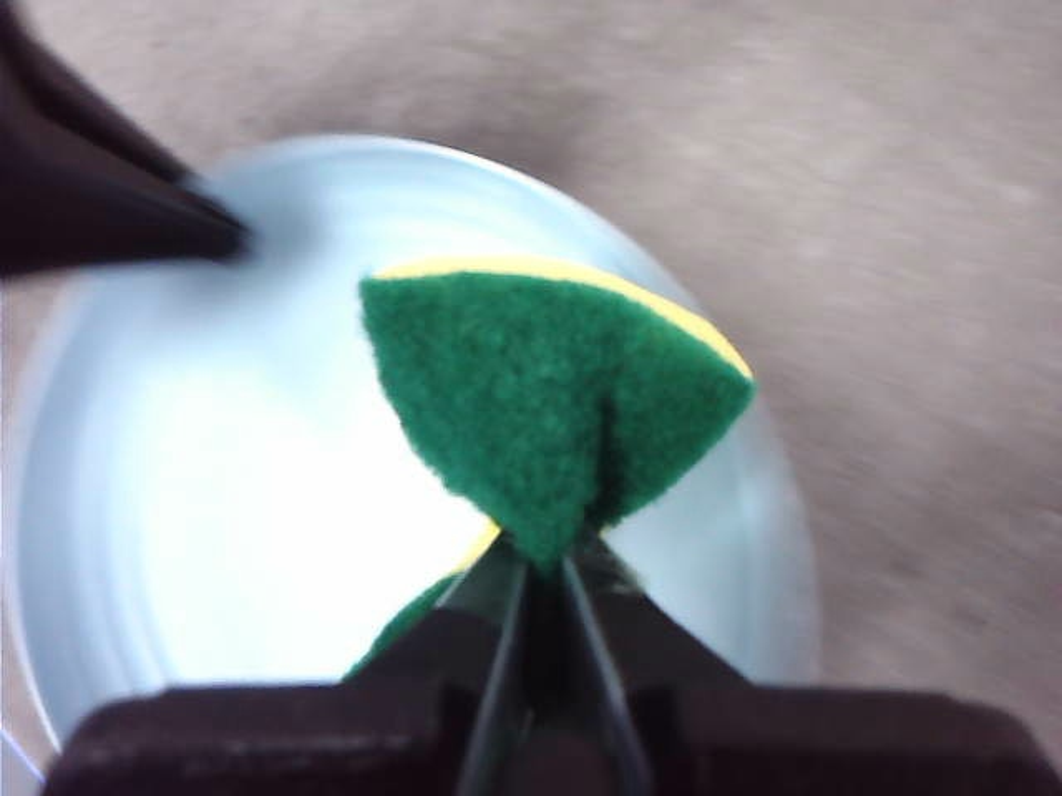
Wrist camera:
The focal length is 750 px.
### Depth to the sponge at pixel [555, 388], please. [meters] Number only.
0.12

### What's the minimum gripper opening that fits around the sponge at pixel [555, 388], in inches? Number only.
2

